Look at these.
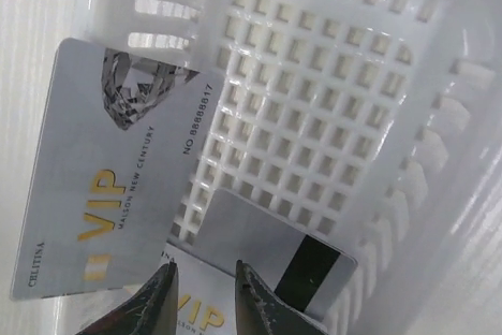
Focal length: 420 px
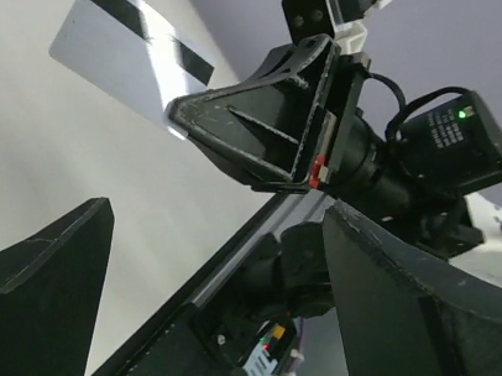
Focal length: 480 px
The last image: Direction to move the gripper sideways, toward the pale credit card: left.
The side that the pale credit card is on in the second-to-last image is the left.
